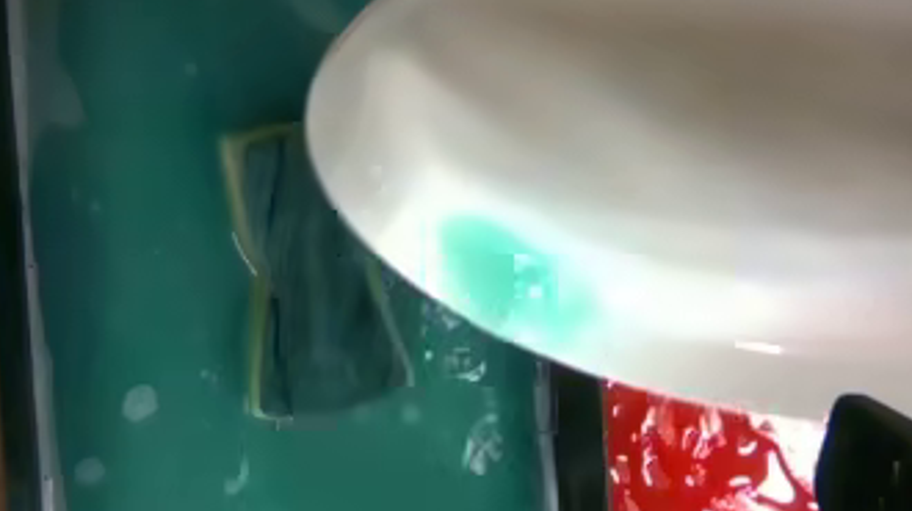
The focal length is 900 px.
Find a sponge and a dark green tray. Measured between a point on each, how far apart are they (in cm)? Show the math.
Sponge: pixel (313, 285), depth ≈ 29.4 cm
Dark green tray: pixel (9, 191), depth ≈ 28.0 cm
Gap across the image ≈ 9.9 cm
Depth gap = 29.4 - 28.0 = 1.4 cm
Straight-line distance = sqrt(gap across the image^2 + depth gap^2) = sqrt(9.9^2 + 1.4^2) = 10.0 cm
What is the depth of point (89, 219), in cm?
29.0
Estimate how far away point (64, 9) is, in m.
0.287
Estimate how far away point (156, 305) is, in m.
0.295
